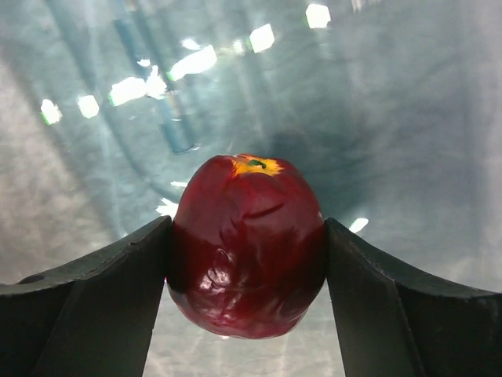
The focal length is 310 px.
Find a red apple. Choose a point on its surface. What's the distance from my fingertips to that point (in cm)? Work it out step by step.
Where the fingertips would meet: at (246, 225), depth: about 14.9 cm
Red apple: at (246, 266), depth: about 11.3 cm
Forward = object depth - fingertip depth = 11.3 - 14.9 = -3.6 cm
Right of the fingertips: about 0.2 cm
Down from the fingertips: about 1.1 cm
Total distance = sqrt(forward^2 + right^2 + down^2) = sqrt((-3.6)^2 + 0.2^2 + 1.1^2) = 3.8 cm
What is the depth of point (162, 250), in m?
0.133
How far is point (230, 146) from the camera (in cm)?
17.4
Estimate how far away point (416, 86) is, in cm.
14.2
